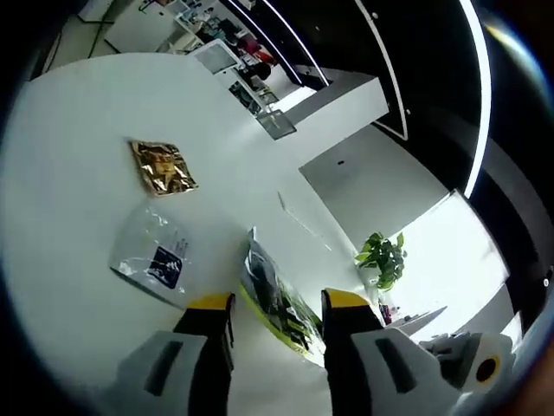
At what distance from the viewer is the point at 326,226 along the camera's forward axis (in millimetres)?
780

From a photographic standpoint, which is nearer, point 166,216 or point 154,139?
point 166,216

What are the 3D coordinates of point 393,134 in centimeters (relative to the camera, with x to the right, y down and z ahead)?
(231.5, -149.7, 299.4)

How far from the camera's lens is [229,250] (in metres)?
0.167

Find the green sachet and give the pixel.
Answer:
(275, 299)

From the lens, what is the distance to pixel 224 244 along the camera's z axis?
0.166 meters

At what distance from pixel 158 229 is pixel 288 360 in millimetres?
166

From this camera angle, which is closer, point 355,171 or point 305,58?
point 355,171

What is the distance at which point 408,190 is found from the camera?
240.3cm

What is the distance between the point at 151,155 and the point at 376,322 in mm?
201

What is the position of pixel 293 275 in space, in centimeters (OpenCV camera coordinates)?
(1.8, 9.7, 25.2)

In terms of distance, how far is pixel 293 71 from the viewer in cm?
475.9

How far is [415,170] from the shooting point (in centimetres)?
245.5

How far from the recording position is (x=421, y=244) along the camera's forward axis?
2.006 meters

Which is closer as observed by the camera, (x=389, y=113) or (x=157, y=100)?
(x=157, y=100)

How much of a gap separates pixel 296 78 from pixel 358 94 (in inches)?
147.45

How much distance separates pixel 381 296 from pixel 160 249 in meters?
1.932

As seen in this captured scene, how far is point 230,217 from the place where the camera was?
202 millimetres
